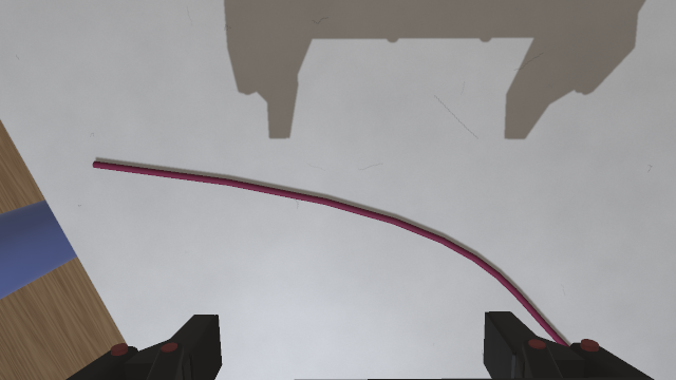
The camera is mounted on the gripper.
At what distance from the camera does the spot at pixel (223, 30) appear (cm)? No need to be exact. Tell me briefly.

Somewhere near 23 cm.

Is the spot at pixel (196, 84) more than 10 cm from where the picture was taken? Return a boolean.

true

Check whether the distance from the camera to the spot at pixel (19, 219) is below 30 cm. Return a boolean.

false

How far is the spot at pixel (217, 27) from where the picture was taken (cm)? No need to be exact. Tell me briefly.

That's 23 cm.

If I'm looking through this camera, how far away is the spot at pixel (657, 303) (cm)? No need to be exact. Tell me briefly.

The spot at pixel (657, 303) sits about 25 cm away.

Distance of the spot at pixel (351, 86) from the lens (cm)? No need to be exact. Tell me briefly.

I'd estimate 23 cm.

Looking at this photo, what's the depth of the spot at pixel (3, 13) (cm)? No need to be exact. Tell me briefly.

Estimated at 23 cm.

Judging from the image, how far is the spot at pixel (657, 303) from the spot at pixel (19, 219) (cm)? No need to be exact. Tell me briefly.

I'd say 62 cm.

